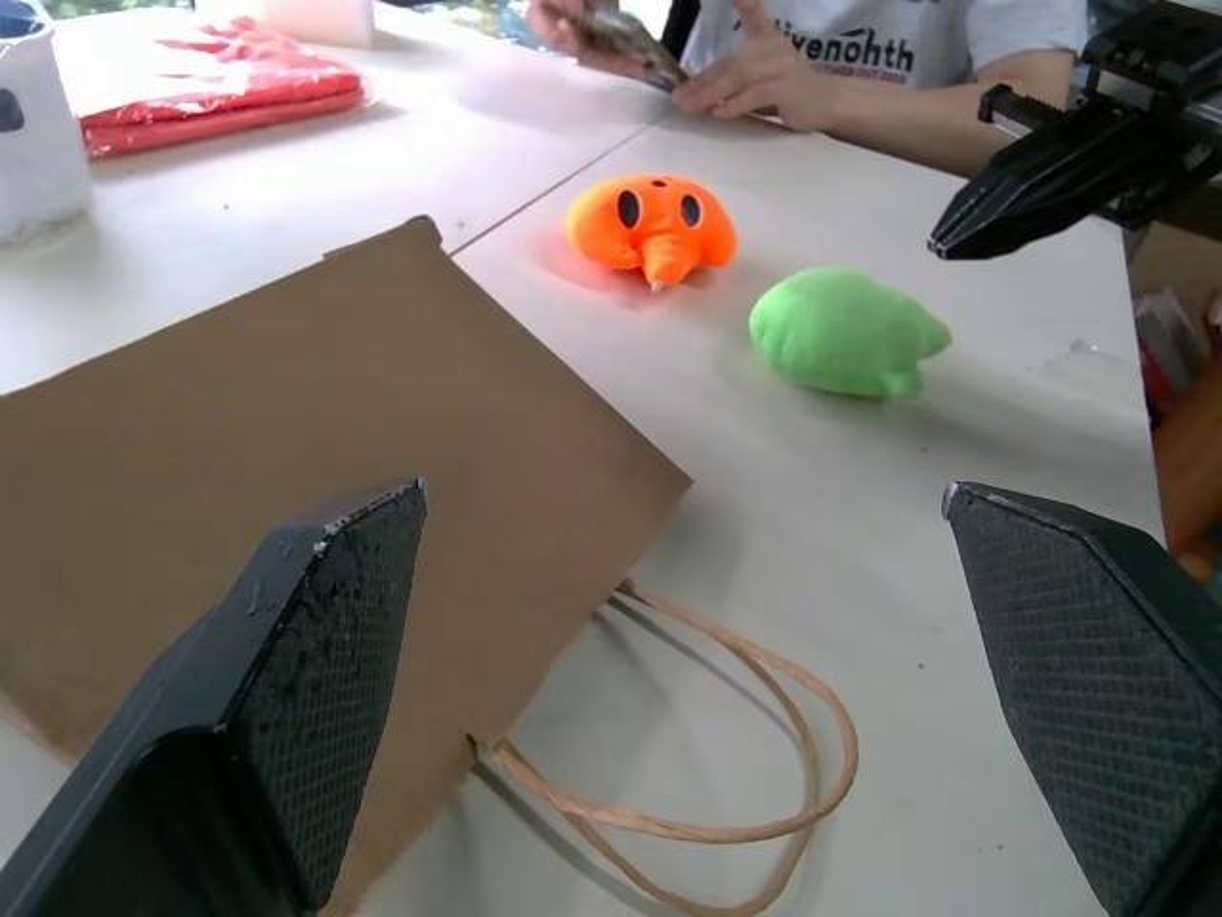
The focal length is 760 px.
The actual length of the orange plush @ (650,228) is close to 0.10 metres.
